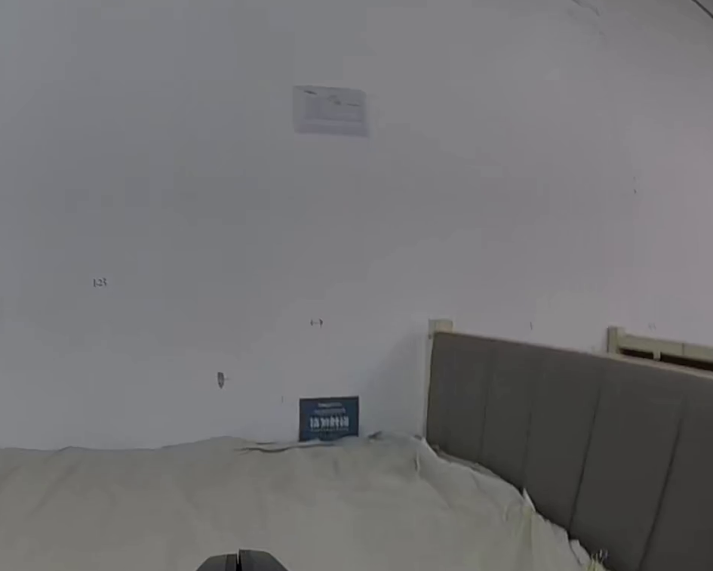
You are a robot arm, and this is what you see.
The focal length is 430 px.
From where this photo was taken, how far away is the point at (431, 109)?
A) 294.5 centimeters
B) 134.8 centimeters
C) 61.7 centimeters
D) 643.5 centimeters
B
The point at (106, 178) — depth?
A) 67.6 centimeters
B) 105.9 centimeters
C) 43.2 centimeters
B
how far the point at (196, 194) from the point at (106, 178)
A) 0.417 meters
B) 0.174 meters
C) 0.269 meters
C
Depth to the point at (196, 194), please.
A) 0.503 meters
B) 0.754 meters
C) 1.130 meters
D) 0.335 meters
C
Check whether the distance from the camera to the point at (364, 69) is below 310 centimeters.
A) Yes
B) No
A
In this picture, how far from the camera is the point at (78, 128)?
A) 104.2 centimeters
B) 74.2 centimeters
A
